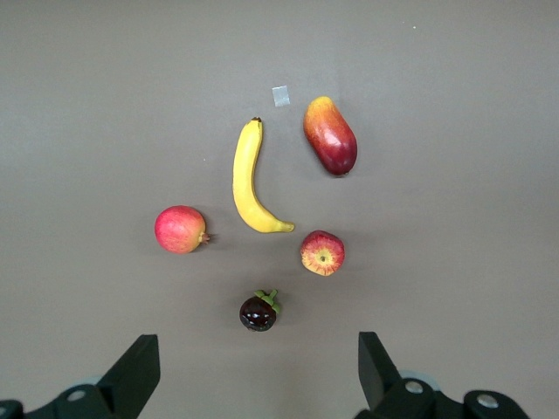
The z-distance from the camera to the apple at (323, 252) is 20.3 inches.
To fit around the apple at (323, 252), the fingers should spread 2.7 inches.
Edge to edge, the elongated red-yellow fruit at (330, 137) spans 2.3 inches.
